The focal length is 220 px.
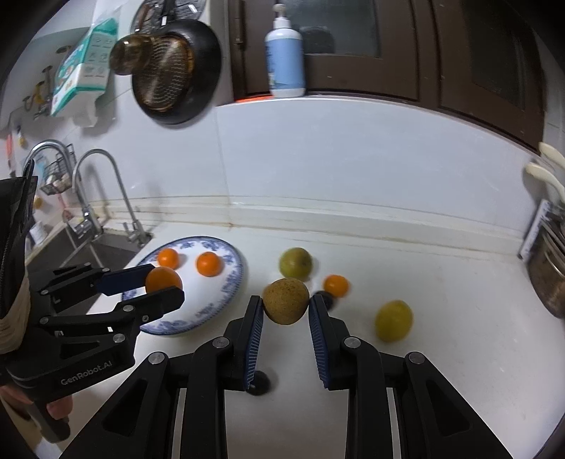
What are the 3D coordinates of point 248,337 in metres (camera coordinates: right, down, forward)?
(-0.015, 0.037, 0.080)

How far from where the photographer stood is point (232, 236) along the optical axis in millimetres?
425

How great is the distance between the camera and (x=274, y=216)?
1.377ft

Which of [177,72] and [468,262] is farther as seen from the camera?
[468,262]

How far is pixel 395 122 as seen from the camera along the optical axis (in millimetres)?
274

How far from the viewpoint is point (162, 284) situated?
0.484ft

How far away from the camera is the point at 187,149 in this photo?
0.39 m

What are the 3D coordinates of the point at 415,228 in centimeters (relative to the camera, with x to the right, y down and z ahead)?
(24.4, -2.7, 35.7)

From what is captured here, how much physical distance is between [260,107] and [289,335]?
34.6 centimetres

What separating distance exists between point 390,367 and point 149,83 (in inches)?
19.36

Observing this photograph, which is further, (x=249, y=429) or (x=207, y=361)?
(x=249, y=429)

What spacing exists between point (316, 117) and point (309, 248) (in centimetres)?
22.3

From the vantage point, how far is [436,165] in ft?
0.95

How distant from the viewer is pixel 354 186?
361mm

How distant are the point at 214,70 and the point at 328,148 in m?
0.24

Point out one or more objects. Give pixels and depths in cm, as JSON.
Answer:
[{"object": "speckled brown round fruit", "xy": [285, 305], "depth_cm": 11.3}, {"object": "faucet", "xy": [138, 232], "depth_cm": 42.9}]

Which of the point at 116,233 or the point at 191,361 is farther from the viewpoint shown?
the point at 116,233

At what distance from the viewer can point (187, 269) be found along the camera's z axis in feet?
1.14
